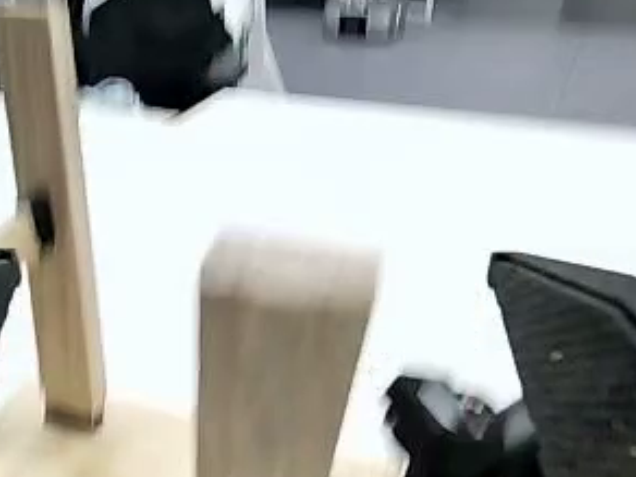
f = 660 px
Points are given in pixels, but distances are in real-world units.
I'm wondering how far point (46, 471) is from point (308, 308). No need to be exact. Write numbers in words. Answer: two hundred forty-six millimetres
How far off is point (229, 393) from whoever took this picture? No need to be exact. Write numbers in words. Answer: one hundred sixty-five millimetres
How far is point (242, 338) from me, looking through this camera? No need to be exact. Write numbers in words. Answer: one hundred fifty-four millimetres
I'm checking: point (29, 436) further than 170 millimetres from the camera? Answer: yep
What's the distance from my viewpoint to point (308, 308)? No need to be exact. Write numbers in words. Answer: one hundred forty-eight millimetres
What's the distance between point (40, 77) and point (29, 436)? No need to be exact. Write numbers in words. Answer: two hundred one millimetres
